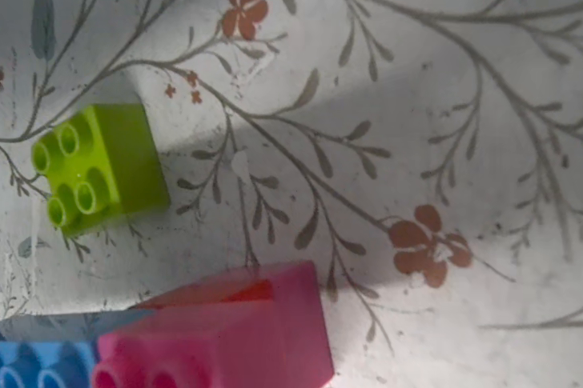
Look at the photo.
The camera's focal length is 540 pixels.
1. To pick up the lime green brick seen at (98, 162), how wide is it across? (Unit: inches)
1.4 inches
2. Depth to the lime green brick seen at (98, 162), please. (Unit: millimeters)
Approximately 158 millimeters.
